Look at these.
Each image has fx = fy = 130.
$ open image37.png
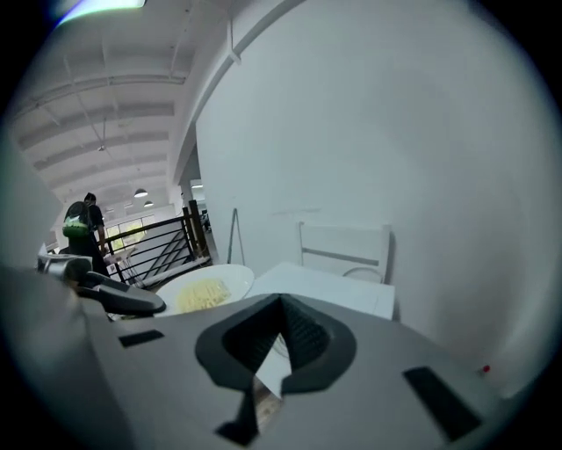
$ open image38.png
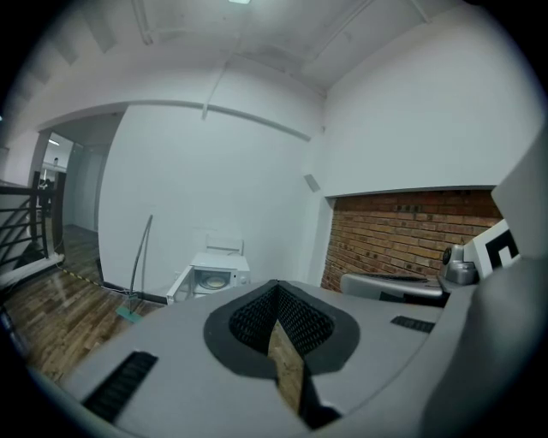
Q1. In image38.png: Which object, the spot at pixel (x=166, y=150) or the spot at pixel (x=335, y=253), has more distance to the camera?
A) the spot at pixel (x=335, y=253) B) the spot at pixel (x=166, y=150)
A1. A

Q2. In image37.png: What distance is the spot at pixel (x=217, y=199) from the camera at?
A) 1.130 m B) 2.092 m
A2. A

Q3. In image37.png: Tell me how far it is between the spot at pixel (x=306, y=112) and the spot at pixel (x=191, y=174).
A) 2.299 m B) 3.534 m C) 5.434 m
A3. B

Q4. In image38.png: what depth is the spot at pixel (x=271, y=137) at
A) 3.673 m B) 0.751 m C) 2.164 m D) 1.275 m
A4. D

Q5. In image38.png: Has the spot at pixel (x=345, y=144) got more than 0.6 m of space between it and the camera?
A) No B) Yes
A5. B

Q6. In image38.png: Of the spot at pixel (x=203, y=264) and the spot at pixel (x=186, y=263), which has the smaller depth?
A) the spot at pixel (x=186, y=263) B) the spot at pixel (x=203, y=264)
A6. B

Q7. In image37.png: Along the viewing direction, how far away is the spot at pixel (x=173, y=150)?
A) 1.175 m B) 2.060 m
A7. B

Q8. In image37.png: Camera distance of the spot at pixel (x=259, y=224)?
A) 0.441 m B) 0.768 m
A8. B

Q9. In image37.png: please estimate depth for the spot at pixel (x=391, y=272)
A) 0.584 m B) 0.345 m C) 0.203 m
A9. B

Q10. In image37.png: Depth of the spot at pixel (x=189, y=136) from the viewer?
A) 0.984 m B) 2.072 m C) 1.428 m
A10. C

